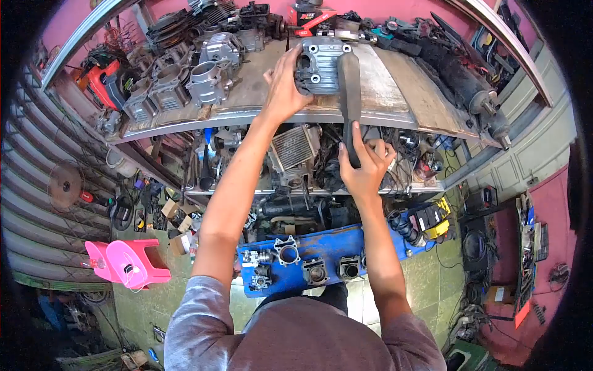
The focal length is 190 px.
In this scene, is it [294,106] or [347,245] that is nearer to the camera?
[294,106]

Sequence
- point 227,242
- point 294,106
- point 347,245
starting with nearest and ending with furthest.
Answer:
point 227,242 < point 294,106 < point 347,245

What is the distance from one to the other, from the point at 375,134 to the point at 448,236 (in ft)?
2.41

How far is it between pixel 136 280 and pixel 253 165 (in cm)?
157.1

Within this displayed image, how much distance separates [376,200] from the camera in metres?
0.34

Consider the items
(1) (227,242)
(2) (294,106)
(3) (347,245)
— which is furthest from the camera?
(3) (347,245)

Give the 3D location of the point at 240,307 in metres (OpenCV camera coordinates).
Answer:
(-0.369, 0.875, 1.138)

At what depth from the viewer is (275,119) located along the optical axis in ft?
1.15

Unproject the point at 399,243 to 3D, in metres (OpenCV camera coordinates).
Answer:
(0.564, 0.295, 0.845)

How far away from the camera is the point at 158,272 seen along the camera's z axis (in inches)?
41.63

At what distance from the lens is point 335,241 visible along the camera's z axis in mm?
890

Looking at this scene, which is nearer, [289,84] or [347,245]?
[289,84]

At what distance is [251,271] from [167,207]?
95.4 centimetres

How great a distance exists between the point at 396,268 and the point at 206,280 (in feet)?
1.18

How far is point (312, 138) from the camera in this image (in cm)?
72.5

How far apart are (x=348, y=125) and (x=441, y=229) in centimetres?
87.1

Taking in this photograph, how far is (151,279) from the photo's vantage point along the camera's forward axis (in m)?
1.00

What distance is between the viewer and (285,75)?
30.8 cm

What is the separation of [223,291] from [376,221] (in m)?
0.30

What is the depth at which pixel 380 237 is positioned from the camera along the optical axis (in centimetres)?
34.2

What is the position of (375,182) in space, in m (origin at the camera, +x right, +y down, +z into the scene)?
(0.153, -0.007, 0.323)

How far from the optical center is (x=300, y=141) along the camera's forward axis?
0.72 meters
